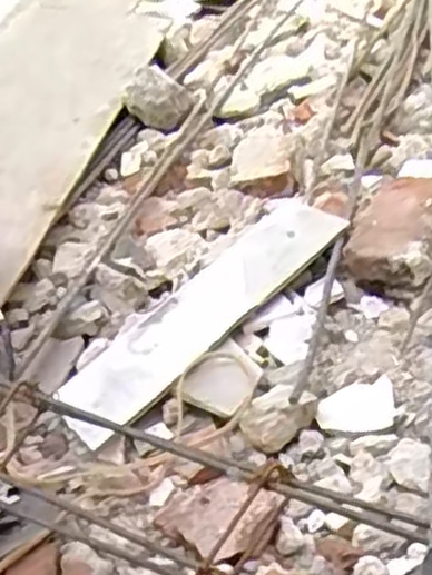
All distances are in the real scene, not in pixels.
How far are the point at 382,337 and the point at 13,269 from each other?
0.463 meters

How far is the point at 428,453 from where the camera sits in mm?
789

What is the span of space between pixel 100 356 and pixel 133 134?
53.8cm

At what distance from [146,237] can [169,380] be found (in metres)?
0.276

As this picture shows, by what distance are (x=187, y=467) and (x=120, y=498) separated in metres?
0.073

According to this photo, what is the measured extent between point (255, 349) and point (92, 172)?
45.5 cm

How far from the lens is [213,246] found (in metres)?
1.101

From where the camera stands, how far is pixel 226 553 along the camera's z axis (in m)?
0.731

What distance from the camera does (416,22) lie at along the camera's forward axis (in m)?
1.666

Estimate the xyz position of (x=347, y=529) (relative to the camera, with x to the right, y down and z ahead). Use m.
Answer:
(0.121, 0.223, 0.750)

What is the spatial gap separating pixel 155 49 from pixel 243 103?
290 mm

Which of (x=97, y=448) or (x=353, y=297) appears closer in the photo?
(x=97, y=448)

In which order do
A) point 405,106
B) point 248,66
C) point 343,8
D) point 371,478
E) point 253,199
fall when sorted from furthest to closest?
point 343,8
point 248,66
point 405,106
point 253,199
point 371,478

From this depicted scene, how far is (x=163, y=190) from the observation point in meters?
1.234

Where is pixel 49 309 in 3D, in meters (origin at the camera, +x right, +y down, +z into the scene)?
(-0.204, 0.029, 1.045)

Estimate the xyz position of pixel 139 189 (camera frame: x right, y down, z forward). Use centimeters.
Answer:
(-10.9, -13.9, 123.8)

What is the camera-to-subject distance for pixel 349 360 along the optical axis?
36.74 inches

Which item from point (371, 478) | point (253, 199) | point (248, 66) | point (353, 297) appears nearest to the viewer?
point (371, 478)

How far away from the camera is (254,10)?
182.8 cm

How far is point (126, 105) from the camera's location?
135.1 cm

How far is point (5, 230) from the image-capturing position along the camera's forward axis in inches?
44.02

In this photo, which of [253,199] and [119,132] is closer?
[253,199]

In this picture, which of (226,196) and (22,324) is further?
(226,196)
